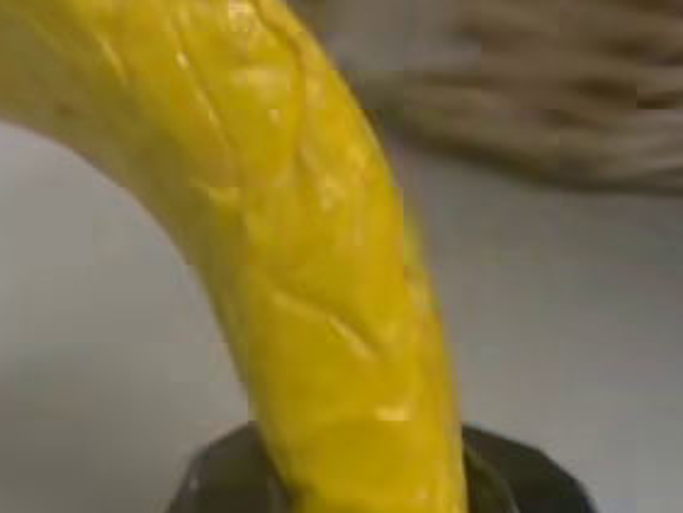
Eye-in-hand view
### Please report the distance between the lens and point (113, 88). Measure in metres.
0.082 m.

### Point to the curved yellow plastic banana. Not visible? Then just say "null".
(297, 237)

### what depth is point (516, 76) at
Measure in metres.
0.174 m.

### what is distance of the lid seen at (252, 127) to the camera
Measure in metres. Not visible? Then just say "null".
null

